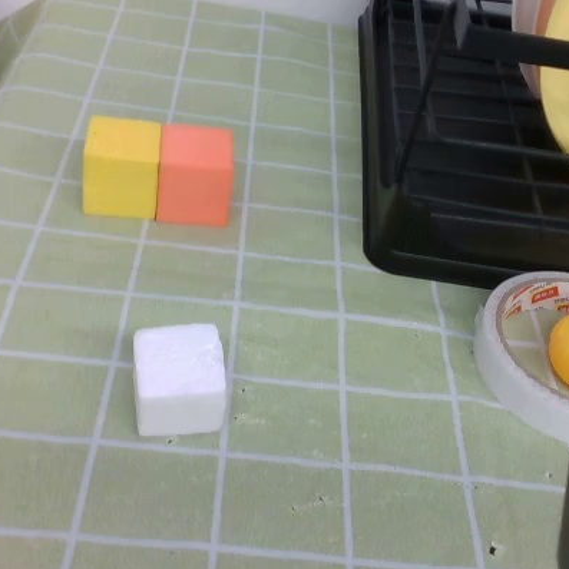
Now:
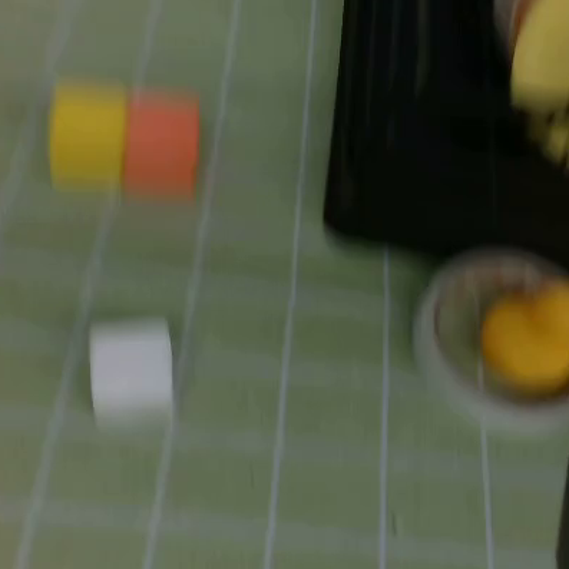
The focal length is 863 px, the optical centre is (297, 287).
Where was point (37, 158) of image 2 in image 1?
[68, 192]
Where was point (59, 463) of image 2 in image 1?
[101, 472]
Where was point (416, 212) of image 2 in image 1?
[465, 231]
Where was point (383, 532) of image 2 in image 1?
[474, 545]
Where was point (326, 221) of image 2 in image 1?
[369, 247]
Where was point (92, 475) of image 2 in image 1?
[139, 483]
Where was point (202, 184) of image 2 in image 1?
[239, 216]
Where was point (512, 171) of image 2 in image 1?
[556, 196]
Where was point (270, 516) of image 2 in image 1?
[343, 528]
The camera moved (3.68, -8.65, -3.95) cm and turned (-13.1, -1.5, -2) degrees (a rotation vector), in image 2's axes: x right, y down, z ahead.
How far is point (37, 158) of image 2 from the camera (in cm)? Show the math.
In image 1: (68, 192)
Lens distortion: small
With the camera's turn undone = (68, 192) rotated by (13.1, 1.5, 2) degrees = (88, -23)
Parallax in y = -23 - 158 = -181 px
Pixels from centre = -23 - 287 = -310 px
Depth = (focal length · move down - pixels from centre · move ahead) / parallax = (863 · (-8.65) - (-310) · (-3.95)) / (-181) = (-7464.95 - 1224.5) / (-181) = -8689.45 / (-181) = 48.0 cm
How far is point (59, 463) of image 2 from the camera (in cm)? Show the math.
In image 1: (101, 472)
Lens distortion: small
With the camera's turn undone = (101, 472) rotated by (13.1, 1.5, 2) degrees = (126, 265)
Parallax in y = 265 - 463 = -198 px
Pixels from centre = 265 - 287 = -22 px
Depth = (focal length · move down - pixels from centre · move ahead) / parallax = (863 · (-8.65) - (-22) · (-3.95)) / (-198) = (-7464.95 - 86.9) / (-198) = -7551.85 / (-198) = 38.1 cm
